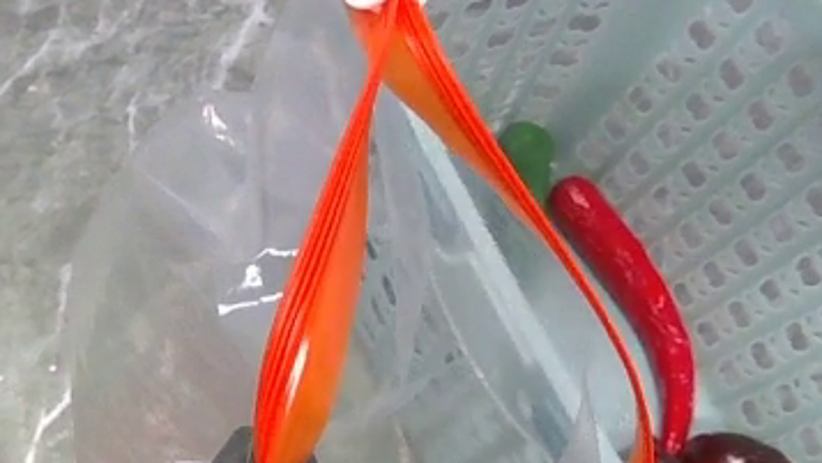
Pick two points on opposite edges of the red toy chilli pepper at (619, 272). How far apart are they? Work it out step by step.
Actual size ≈ 13.5 cm
Edges: (572, 177), (692, 421)
Apparent size = √((692 − 572)² + (421 − 177)²) = 272 px
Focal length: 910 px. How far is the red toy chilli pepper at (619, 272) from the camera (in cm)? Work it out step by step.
Distance = focal length × actual size ÷ apparent size = 910 × 13.5 ÷ 272 = 45.2 cm
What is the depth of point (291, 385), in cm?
11.8
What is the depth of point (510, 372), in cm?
27.4
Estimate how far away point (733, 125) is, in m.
0.403
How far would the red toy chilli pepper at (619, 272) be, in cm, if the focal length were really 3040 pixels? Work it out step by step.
Distance = focal length × actual size ÷ apparent size = 3040 × 13.5 ÷ 272 = 150.9 cm
